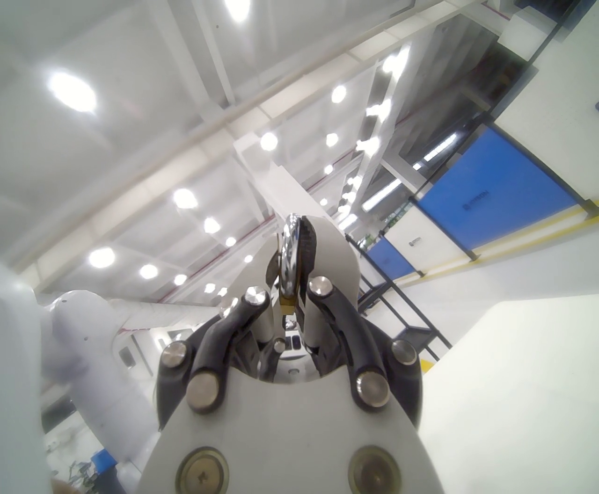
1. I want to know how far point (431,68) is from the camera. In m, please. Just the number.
3.999
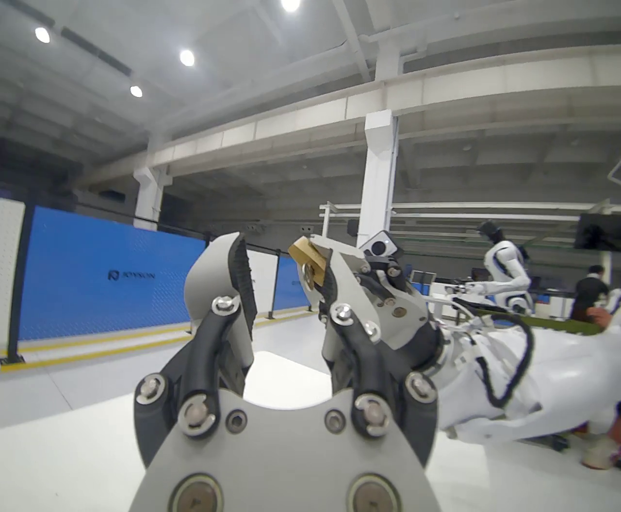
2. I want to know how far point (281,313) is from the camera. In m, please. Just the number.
4.088
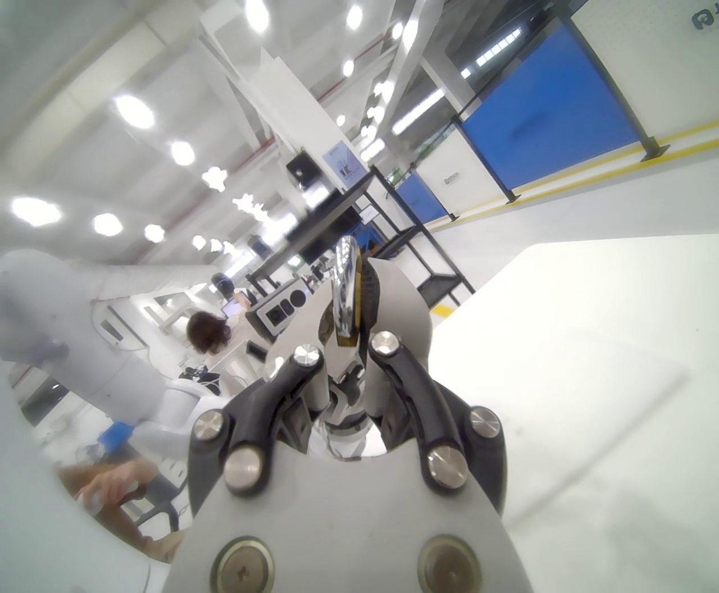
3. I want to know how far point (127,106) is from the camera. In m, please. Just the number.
2.472
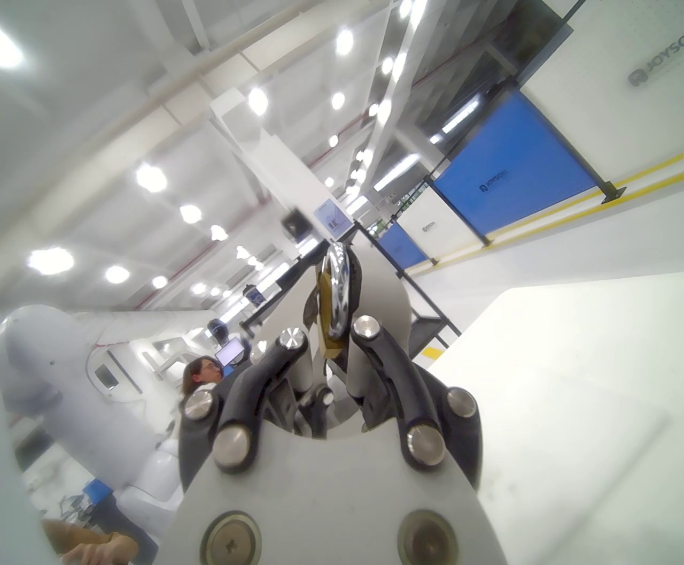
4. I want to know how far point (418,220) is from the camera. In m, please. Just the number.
3.570
